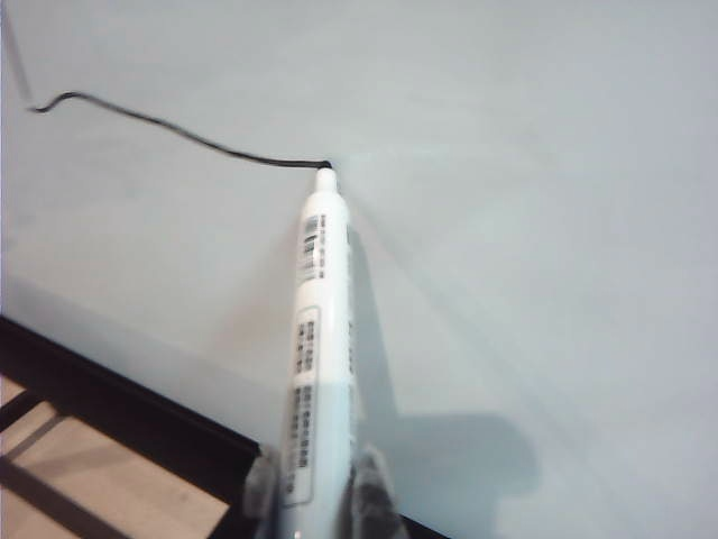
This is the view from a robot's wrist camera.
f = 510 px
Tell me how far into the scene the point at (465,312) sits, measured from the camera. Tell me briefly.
Roughly 17.9 centimeters.
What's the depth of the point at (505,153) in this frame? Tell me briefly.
14.3 centimeters, roughly.
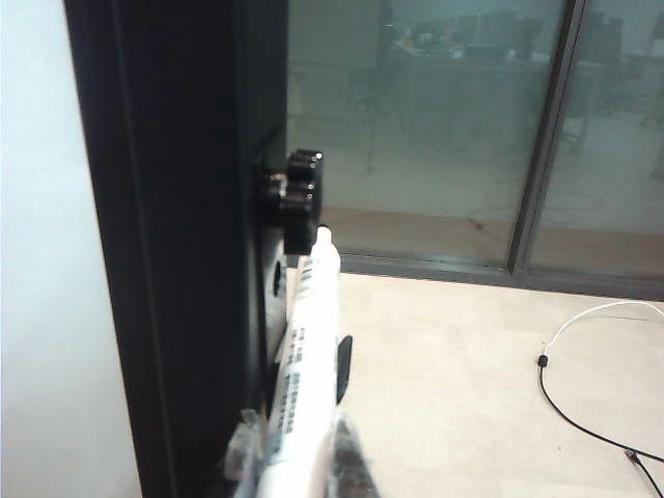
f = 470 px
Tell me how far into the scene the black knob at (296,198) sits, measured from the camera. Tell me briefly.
Roughly 8.6 centimeters.
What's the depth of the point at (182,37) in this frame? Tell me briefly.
7.2 centimeters, roughly.
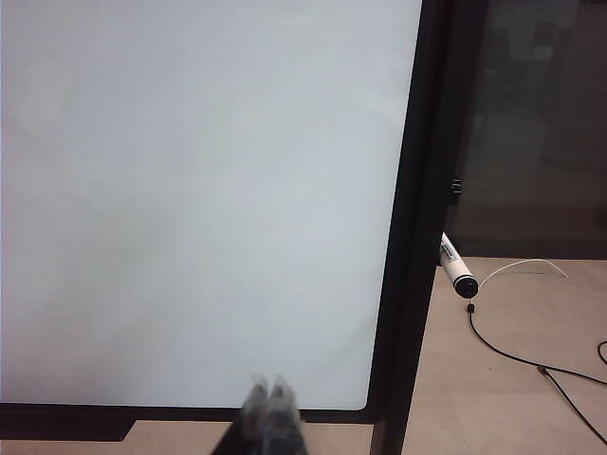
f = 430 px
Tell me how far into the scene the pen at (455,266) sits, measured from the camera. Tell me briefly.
Roughly 30.9 centimeters.
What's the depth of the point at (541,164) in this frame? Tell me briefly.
212.8 centimeters, roughly.
